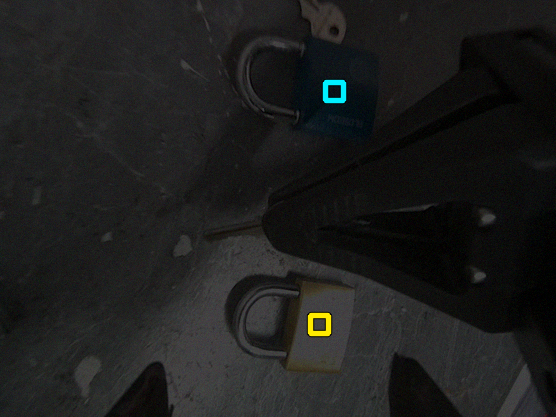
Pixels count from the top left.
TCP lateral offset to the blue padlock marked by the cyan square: 0.9in right
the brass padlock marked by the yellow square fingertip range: 2.8in
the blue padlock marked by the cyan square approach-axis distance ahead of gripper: 3.7in
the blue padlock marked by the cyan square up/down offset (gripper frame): 1.7in up
